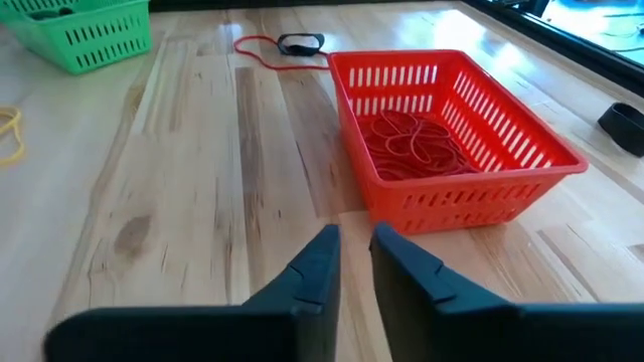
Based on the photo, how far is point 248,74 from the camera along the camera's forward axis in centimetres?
35.0

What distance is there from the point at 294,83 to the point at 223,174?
0.481 ft

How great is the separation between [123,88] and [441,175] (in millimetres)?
308

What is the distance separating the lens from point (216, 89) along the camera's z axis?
32.3 centimetres

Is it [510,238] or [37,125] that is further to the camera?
[37,125]

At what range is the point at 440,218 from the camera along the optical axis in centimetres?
18.3

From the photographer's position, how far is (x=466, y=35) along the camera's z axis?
0.46 m

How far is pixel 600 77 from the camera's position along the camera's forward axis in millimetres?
369

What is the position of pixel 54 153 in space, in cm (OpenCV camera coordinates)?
(-20.7, -2.1, 24.4)

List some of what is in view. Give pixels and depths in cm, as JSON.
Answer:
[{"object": "red basket", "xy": [455, 141], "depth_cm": 25.5}]

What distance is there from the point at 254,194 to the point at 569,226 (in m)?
0.20

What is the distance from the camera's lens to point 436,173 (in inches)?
8.97

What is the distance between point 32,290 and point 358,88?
0.24m

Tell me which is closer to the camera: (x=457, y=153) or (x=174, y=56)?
(x=457, y=153)

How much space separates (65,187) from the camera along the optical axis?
0.22 m

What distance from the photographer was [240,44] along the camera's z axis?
410 millimetres

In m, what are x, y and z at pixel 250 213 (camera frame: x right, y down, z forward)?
(-0.050, 0.020, 0.207)
